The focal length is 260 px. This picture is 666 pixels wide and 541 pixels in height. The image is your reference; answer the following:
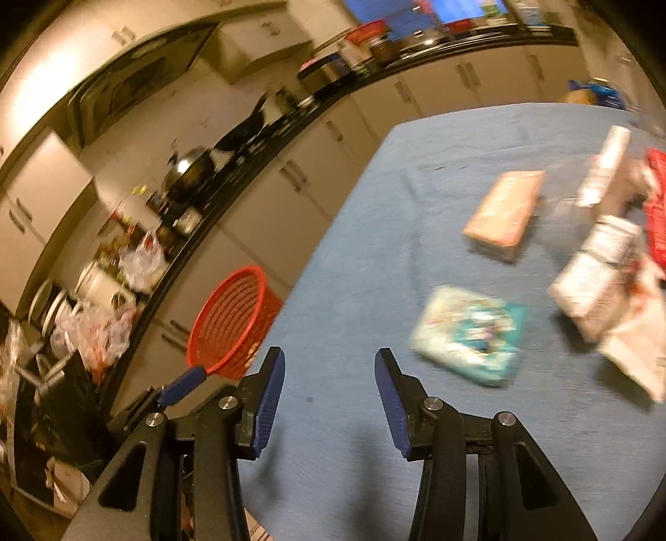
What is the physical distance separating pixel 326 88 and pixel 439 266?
157.3 cm

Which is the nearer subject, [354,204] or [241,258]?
[354,204]

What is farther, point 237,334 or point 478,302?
point 237,334

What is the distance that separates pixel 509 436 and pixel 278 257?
100.8 cm

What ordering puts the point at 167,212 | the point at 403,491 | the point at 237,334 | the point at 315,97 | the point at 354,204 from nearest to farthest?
the point at 403,491, the point at 354,204, the point at 237,334, the point at 167,212, the point at 315,97

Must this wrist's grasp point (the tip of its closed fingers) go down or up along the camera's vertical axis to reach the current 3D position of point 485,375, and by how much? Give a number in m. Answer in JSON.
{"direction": "down", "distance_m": 0.020}

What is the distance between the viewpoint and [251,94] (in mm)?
1339

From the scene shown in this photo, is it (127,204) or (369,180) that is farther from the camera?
(127,204)

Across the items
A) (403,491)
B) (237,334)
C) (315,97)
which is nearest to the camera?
(403,491)

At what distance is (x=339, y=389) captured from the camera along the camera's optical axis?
0.669ft

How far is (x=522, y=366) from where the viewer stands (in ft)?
0.429

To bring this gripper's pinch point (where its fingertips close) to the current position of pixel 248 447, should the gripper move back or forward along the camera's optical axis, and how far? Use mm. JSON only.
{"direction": "back", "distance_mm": 65}

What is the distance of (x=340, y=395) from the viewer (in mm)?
200

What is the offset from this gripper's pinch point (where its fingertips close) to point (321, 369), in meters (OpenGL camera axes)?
(-0.008, -0.040, -0.098)

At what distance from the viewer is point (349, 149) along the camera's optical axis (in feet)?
4.192

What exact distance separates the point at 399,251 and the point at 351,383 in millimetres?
144

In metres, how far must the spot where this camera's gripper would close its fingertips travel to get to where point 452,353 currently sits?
0.085

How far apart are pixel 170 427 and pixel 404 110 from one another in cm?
162.2

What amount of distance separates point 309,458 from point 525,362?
0.180 m

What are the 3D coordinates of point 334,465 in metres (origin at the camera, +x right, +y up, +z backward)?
(0.005, -0.137, -0.162)

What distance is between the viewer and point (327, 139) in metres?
1.152

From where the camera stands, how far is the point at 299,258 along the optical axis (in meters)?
1.099

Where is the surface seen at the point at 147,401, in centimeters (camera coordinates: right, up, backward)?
(-16.9, -10.7, -17.6)

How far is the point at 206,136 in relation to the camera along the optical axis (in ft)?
3.917

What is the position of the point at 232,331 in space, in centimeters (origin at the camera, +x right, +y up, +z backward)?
(-20.1, -9.1, -50.2)

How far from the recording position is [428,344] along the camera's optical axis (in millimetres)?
168

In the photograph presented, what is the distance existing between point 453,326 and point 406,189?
0.742ft
